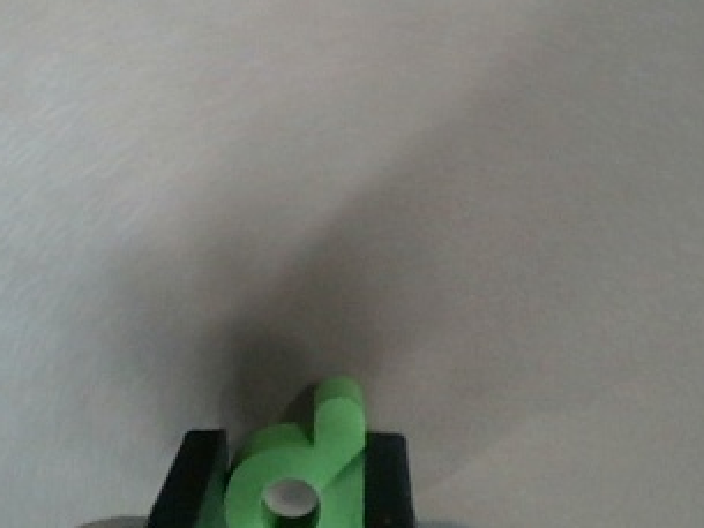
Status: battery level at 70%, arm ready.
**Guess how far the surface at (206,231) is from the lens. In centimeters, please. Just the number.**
15.4

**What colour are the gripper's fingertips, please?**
Black

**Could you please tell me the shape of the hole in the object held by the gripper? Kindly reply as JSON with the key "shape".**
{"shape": "round"}

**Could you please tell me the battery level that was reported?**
The reported battery level is 70%.

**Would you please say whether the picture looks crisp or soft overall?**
The picture looks rather soft and slightly grainy overall.

